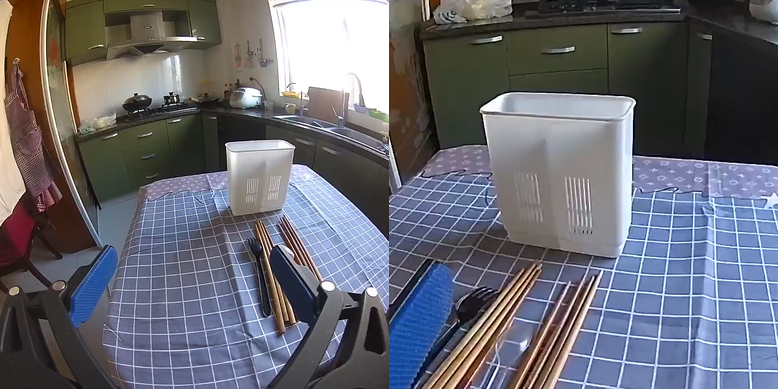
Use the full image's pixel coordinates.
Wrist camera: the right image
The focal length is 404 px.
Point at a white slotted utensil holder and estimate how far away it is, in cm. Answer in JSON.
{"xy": [564, 171], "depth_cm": 37.7}
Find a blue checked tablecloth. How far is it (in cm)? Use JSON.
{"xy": [706, 312], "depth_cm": 34.1}
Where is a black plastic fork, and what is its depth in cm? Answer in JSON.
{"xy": [465, 315], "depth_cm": 33.1}
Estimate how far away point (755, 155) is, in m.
1.379
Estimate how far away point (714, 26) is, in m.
1.559
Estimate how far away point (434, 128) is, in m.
1.945
